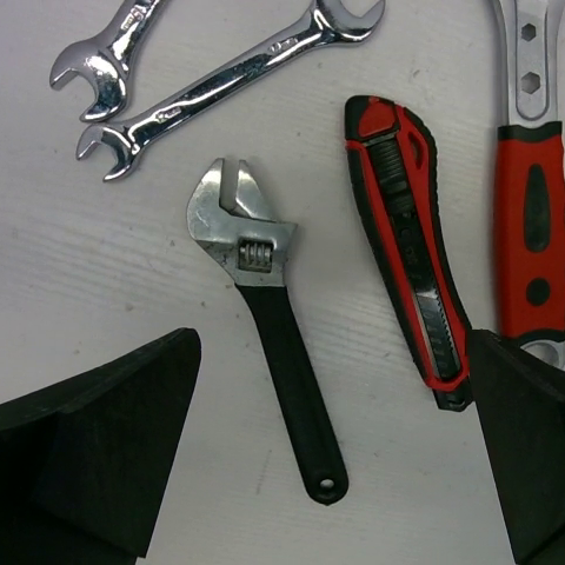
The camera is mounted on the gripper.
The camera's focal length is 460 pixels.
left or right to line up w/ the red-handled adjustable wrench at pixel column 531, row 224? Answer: Right!
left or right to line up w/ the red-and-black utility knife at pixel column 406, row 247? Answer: Right!
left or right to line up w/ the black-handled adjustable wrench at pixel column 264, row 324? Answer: Left!
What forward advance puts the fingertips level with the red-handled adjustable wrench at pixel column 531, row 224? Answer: Roughly 7.7 centimetres ahead of the tips.
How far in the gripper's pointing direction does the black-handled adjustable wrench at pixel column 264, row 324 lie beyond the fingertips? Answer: 4.7 centimetres along the approach axis.
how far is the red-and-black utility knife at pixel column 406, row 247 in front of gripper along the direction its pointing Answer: It's 6.8 centimetres.
